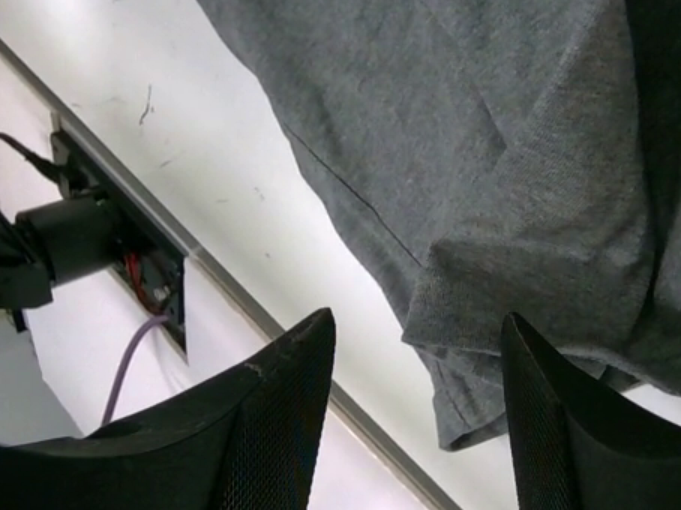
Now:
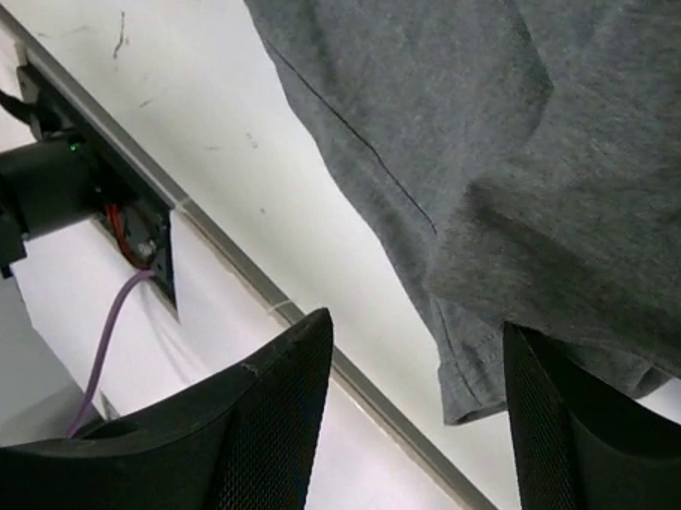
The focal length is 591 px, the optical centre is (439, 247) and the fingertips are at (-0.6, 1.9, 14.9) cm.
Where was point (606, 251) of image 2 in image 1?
[550, 288]
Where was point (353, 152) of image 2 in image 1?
[356, 212]
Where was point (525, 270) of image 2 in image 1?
[491, 311]
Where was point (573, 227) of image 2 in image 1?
[521, 271]
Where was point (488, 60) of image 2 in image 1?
[461, 132]
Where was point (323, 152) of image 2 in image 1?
[330, 213]
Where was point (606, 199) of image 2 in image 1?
[546, 243]
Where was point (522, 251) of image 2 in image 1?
[484, 296]
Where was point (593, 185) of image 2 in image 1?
[537, 229]
